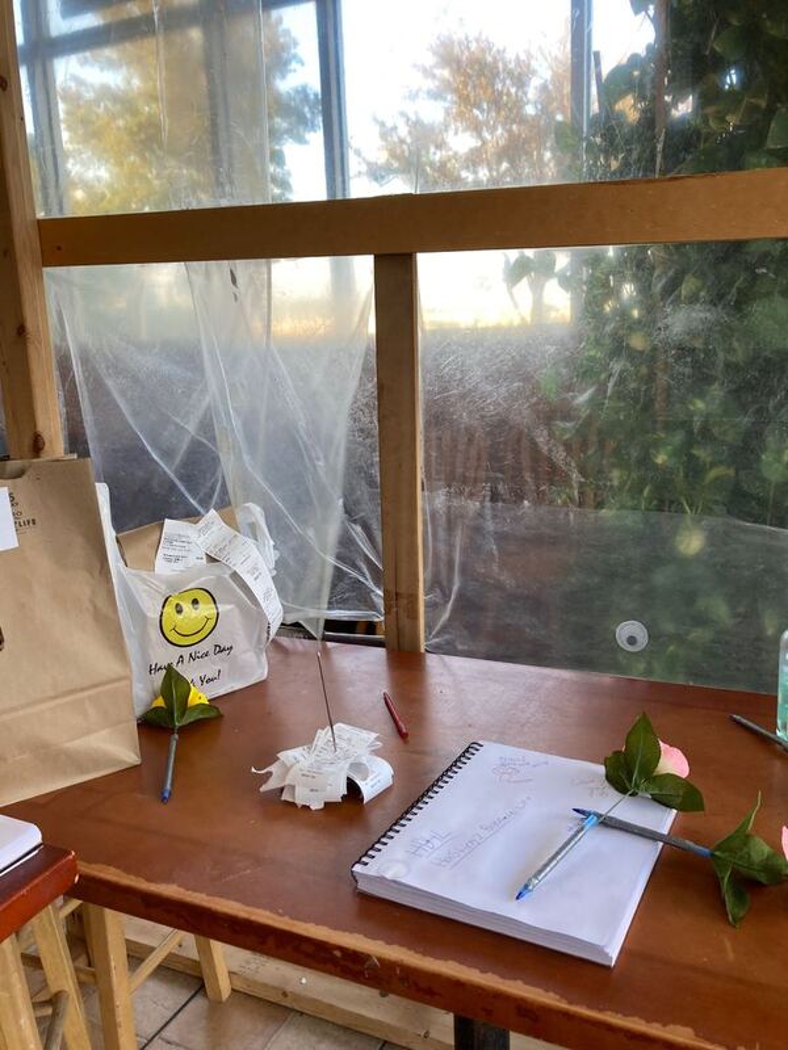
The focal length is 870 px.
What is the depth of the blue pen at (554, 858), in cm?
79.6
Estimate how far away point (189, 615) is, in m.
1.271
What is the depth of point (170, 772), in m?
1.047
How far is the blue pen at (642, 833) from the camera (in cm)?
83.5
